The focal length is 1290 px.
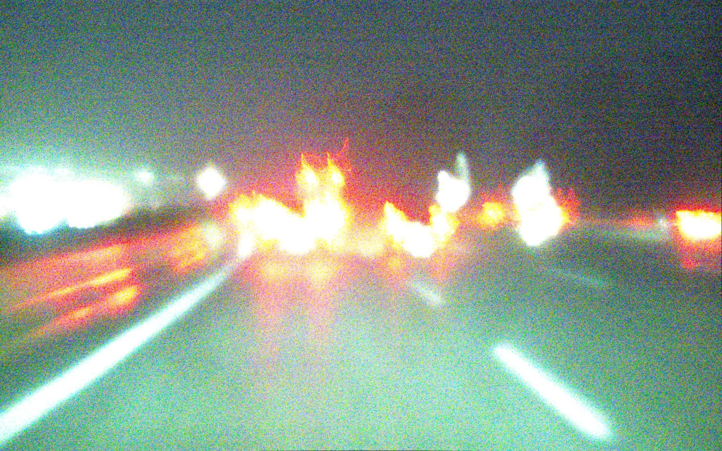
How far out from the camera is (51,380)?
10.3m

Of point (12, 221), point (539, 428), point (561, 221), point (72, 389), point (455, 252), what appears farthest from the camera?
point (561, 221)

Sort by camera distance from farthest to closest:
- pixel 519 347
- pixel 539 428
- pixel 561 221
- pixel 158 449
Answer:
pixel 561 221
pixel 519 347
pixel 539 428
pixel 158 449

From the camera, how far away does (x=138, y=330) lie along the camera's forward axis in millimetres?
14944

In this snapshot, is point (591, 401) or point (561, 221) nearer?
point (591, 401)

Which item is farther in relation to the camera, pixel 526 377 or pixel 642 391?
pixel 526 377

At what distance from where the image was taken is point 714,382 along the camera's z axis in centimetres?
1090

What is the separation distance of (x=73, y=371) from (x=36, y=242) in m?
6.36

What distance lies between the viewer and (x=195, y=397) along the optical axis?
9906 millimetres

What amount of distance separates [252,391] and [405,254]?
88.8 feet

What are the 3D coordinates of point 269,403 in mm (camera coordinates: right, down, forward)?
(-662, 1347, 9598)

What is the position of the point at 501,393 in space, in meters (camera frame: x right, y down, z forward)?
(1.14, 1.37, 10.31)

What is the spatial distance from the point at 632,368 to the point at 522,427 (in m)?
3.40

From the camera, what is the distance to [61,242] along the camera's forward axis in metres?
18.8

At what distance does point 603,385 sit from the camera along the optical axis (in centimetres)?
1063

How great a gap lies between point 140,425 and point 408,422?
184 cm

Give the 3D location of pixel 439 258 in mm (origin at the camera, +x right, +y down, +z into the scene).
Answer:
(2333, 1066, 37115)

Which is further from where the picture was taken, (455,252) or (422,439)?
(455,252)

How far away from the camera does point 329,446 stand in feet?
26.3

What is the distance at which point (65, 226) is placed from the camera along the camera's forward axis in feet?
75.2

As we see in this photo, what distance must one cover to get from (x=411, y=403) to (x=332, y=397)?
0.62 m

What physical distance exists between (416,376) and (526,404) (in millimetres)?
1717

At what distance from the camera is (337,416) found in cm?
931
